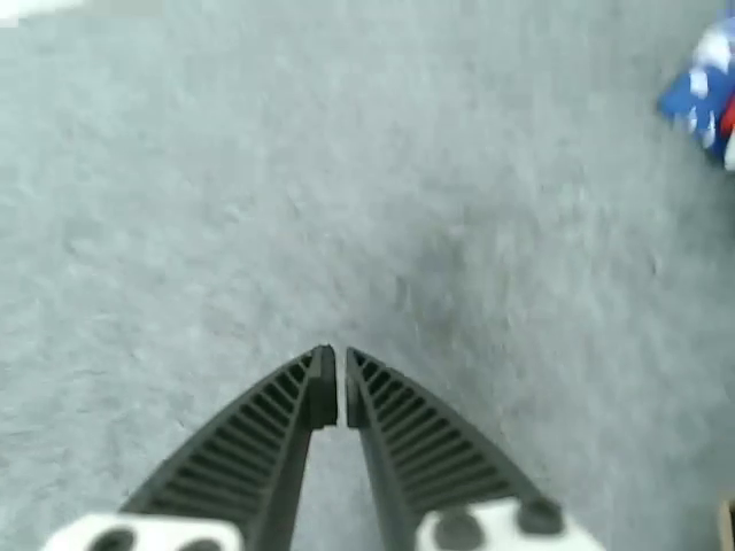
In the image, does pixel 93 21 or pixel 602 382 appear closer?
pixel 602 382

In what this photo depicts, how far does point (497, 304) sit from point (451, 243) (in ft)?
0.15

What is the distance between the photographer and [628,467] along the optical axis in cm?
27.1

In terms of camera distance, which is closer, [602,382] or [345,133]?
[602,382]

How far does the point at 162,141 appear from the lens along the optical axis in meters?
0.36

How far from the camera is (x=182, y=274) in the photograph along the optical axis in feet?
1.07

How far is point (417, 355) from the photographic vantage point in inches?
11.76

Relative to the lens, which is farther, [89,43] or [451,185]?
[89,43]

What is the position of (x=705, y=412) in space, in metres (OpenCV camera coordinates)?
(0.183, 0.073, 0.280)

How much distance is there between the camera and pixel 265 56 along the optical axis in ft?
1.27

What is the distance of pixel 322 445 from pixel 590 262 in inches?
7.55

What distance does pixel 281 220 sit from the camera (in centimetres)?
33.6

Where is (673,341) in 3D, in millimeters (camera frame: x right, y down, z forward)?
(175, 37, 295)

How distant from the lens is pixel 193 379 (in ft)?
0.98

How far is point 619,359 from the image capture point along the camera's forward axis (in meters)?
0.29

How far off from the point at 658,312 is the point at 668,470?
0.09m

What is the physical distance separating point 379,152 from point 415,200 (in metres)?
0.04
